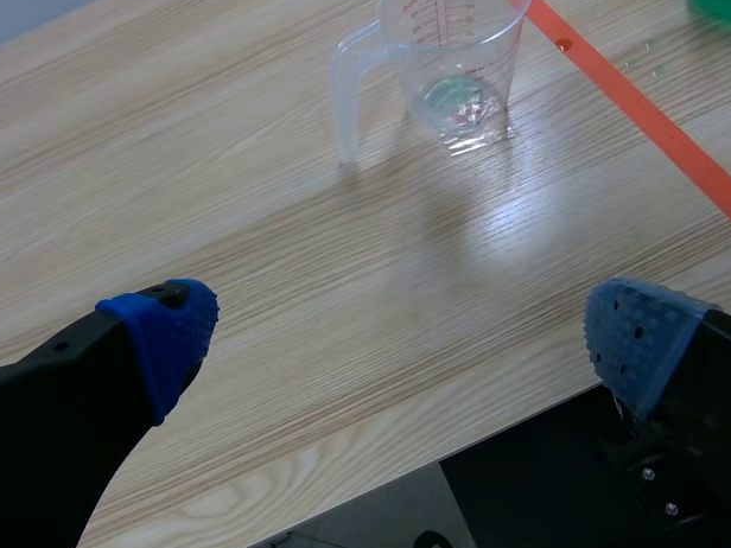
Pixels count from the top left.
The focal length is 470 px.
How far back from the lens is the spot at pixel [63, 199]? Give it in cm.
39.1 cm

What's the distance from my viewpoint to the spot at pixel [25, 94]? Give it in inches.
18.4 in

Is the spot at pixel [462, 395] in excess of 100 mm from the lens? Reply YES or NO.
YES

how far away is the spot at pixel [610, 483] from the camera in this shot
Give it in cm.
41.2 cm

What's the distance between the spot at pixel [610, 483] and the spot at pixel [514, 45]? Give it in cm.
37.5 cm

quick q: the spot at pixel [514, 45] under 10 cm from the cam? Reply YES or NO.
NO

